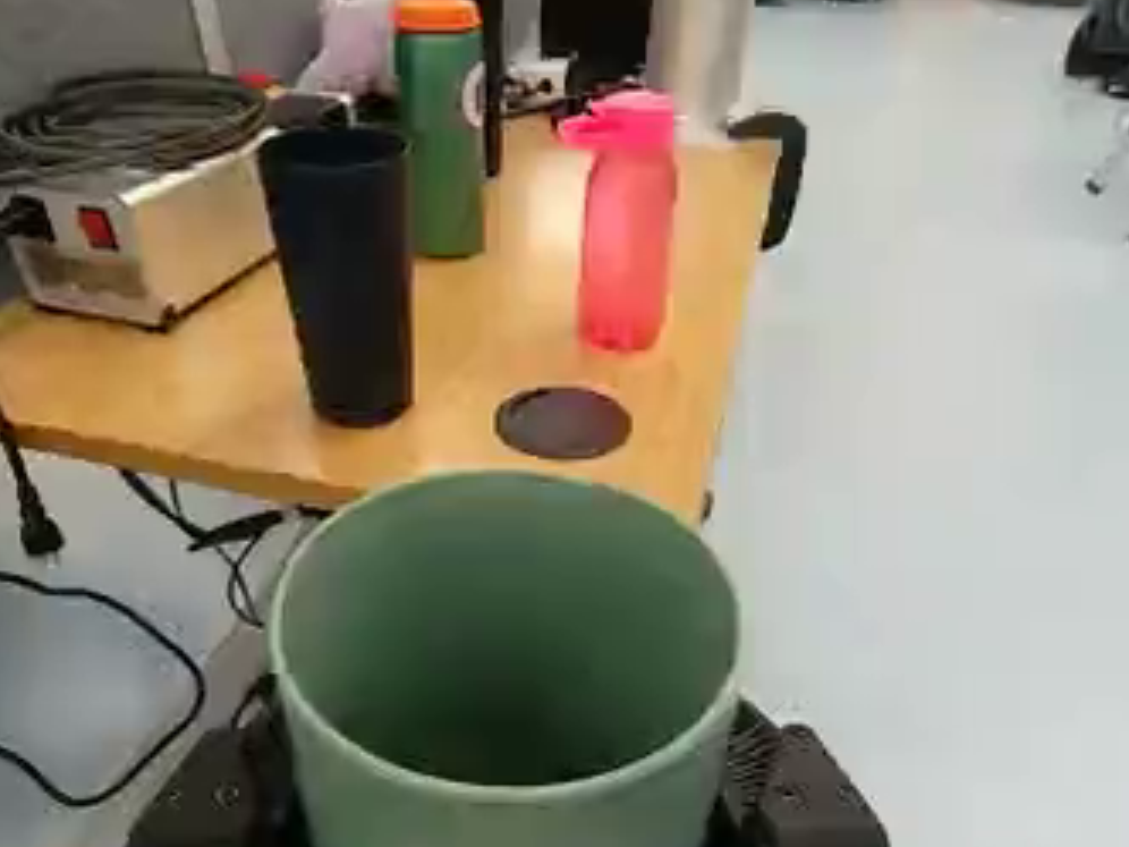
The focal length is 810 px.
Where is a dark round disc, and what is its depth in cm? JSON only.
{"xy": [559, 423], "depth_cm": 55.2}
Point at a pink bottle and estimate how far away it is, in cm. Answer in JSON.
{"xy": [627, 243], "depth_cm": 58.7}
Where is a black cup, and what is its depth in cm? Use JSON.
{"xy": [341, 273], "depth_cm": 47.1}
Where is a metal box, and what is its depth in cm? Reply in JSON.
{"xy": [151, 243], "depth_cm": 61.0}
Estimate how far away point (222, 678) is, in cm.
115.4
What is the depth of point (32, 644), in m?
0.837
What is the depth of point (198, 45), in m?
0.904
